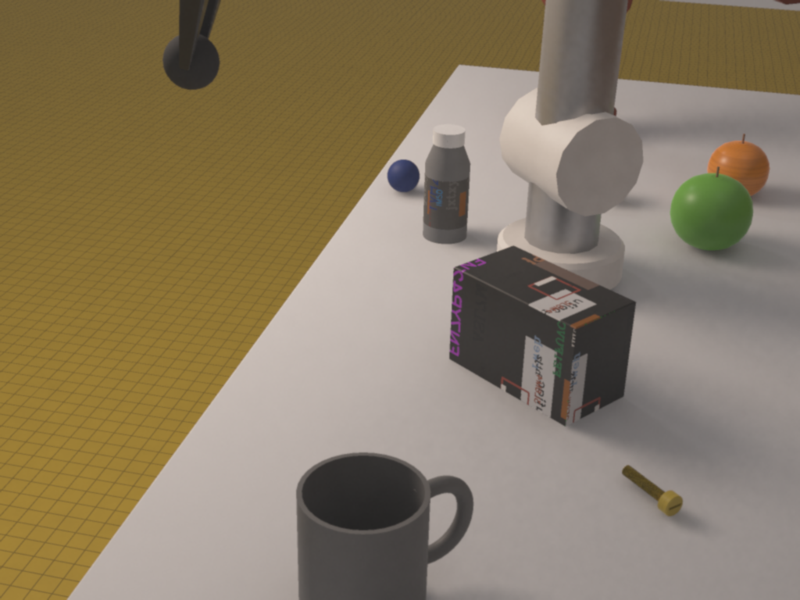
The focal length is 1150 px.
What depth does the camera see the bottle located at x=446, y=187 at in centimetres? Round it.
107
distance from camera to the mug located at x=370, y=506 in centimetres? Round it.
66
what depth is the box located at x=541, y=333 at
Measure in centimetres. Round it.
81
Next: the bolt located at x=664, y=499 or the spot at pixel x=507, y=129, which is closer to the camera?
bolt located at x=664, y=499
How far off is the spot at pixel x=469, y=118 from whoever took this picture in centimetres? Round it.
144
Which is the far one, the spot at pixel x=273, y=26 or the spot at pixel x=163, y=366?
spot at pixel x=273, y=26
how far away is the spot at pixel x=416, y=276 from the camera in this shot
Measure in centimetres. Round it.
104
